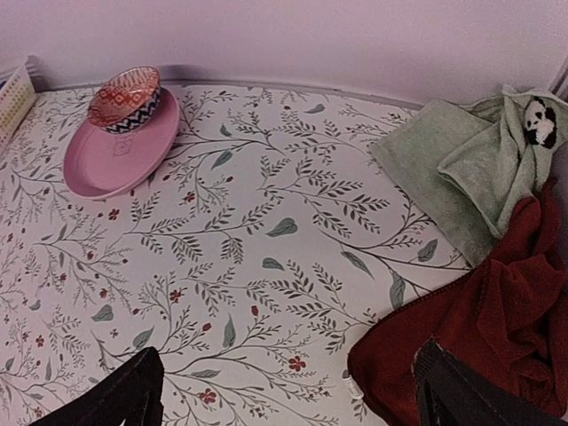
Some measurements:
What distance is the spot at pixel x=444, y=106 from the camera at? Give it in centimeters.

~33.5 centimeters

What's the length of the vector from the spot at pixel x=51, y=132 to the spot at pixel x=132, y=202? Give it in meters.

~0.305 meters

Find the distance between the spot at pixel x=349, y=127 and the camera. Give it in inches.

~13.9 inches

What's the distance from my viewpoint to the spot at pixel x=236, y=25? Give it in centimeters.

~34.0 centimeters

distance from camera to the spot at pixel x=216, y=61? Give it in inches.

~16.0 inches

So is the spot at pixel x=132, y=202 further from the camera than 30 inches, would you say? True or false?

false

